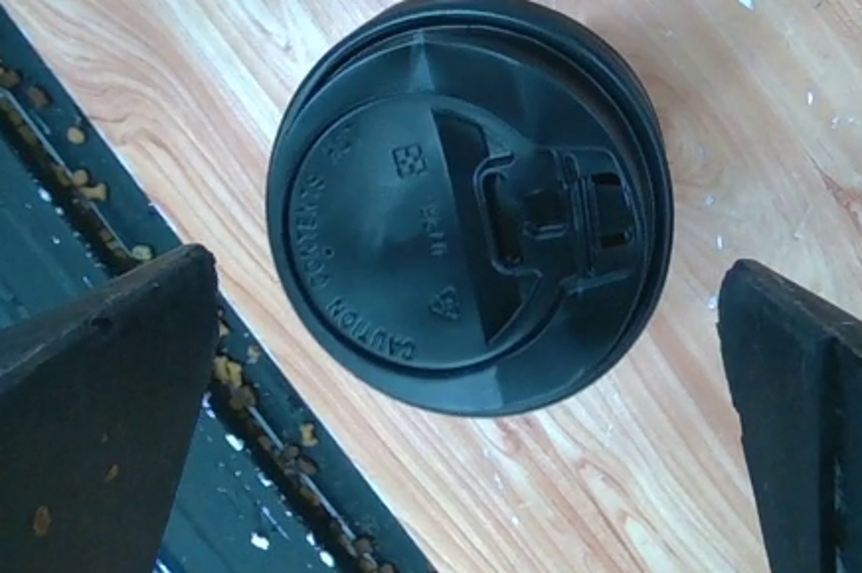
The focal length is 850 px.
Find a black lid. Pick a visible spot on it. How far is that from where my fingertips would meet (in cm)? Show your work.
Where the fingertips would meet: pixel (465, 268), depth ≈ 14.9 cm
Black lid: pixel (469, 174), depth ≈ 16.5 cm
Forward = object depth − fingertip depth = 16.5 − 14.9 = 1.6 cm
Right of the fingertips ≈ 0.0 cm
Down from the fingertips ≈ -1.6 cm
Total distance = √(forward² + right² + down²) = √(1.6² + 0.0² + (-1.6)²) = 2.3 cm
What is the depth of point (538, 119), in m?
0.160
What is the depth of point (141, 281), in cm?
12.3
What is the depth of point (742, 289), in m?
0.133
